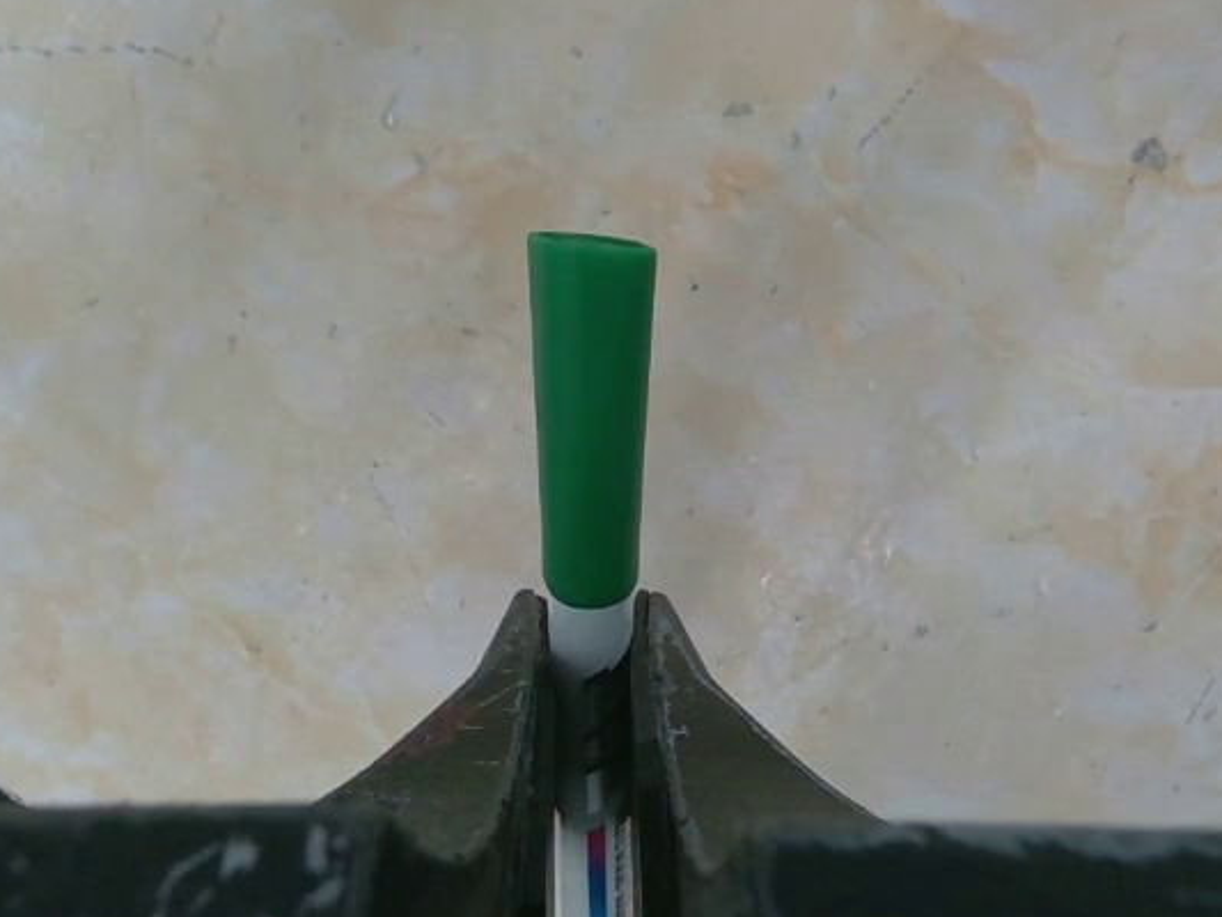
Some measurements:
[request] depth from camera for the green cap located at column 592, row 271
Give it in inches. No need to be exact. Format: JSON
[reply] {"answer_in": 4}
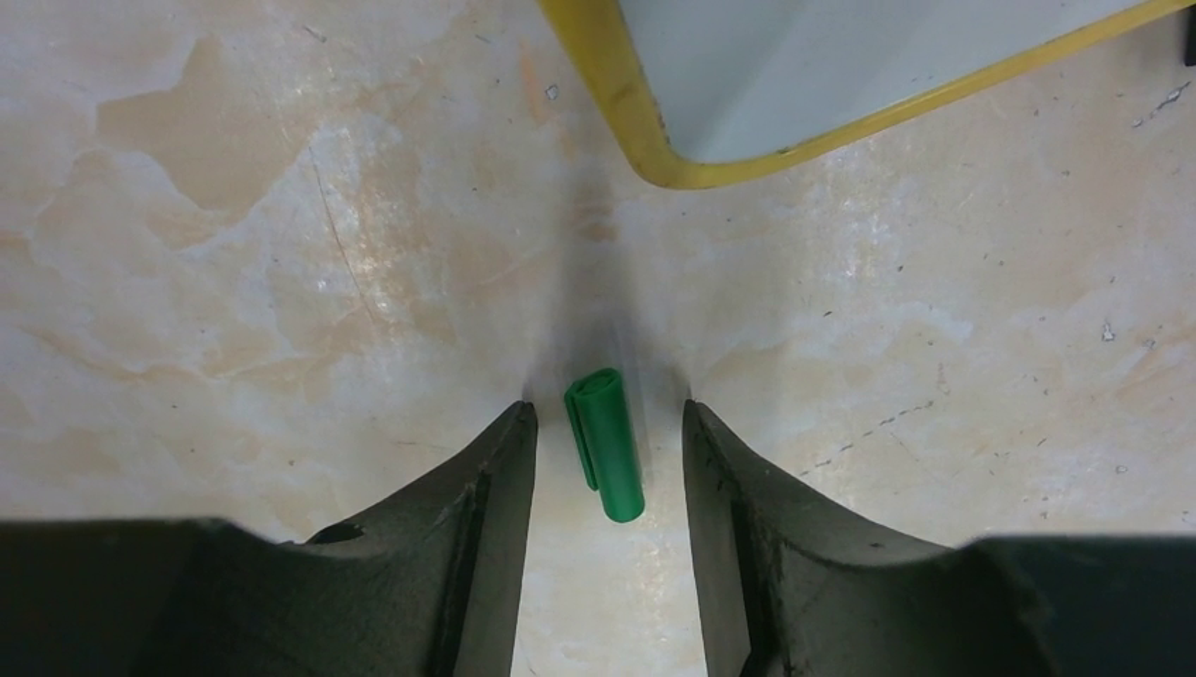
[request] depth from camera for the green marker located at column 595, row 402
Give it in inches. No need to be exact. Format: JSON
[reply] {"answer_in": 6}
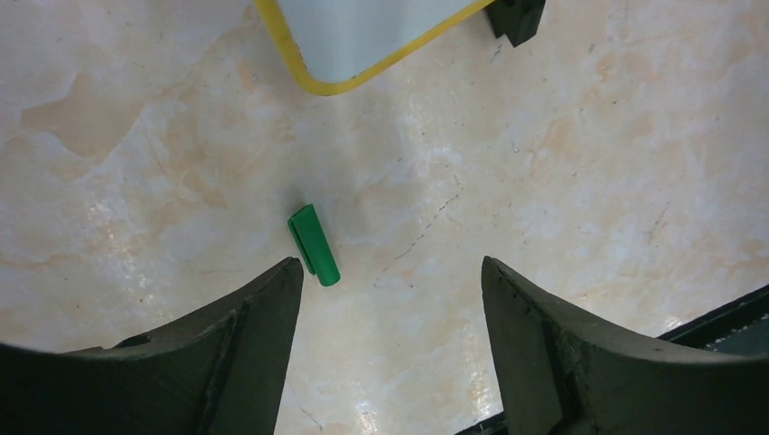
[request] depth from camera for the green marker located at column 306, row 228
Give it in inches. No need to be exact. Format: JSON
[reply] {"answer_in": 7}
